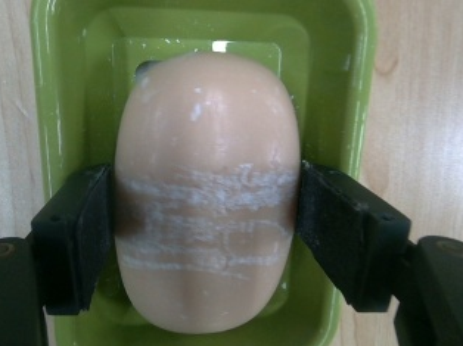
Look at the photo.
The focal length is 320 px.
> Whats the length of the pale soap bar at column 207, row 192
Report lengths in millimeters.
roughly 74 millimeters
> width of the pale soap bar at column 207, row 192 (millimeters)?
roughly 47 millimeters
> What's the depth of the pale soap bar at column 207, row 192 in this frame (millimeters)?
roughly 76 millimeters
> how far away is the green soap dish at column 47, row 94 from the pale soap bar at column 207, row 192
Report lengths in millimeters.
roughly 49 millimeters
